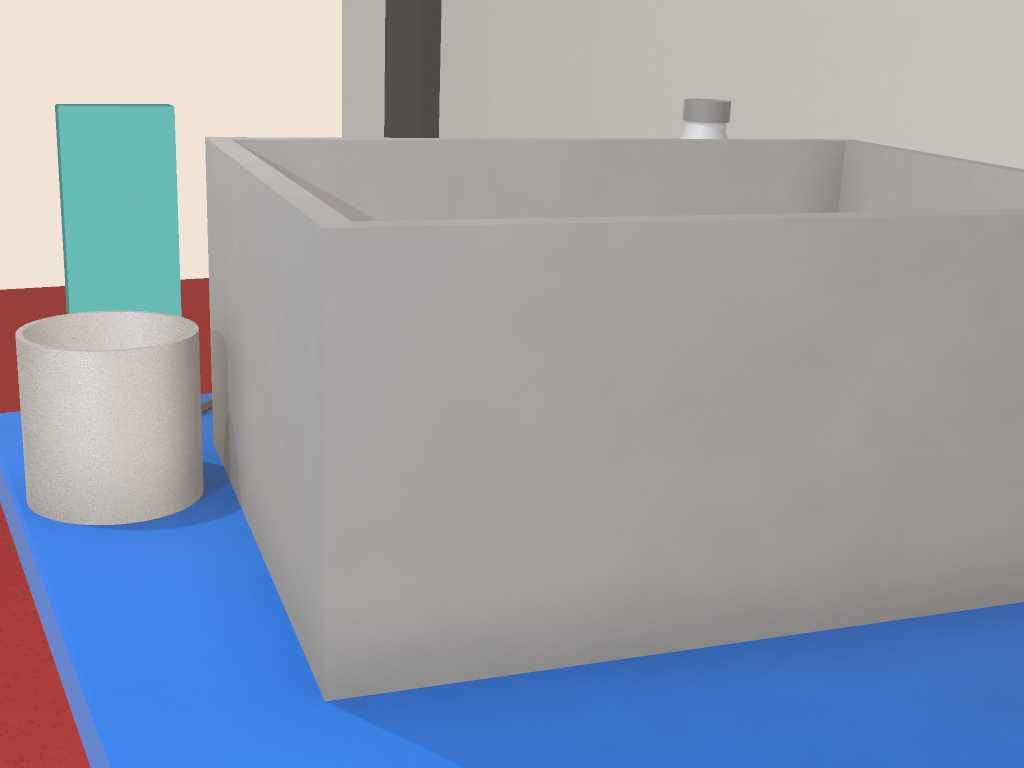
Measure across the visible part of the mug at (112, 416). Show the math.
True size ≈ 8.2 cm
Edge pixels: (21, 421), (200, 413)
Size in pixels = √((200 − 21)² + (421 − 413)²) = 179 px
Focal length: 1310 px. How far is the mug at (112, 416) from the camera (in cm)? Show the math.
Depth = focal length × true size ÷ size in pixels = 1310 × 8.2 ÷ 179 = 60.0 cm
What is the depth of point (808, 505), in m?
0.517
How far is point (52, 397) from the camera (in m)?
0.603
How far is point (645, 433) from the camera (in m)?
0.483
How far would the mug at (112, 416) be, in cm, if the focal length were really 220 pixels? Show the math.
Depth = focal length × true size ÷ size in pixels = 220 × 8.2 ÷ 179 = 10.1 cm
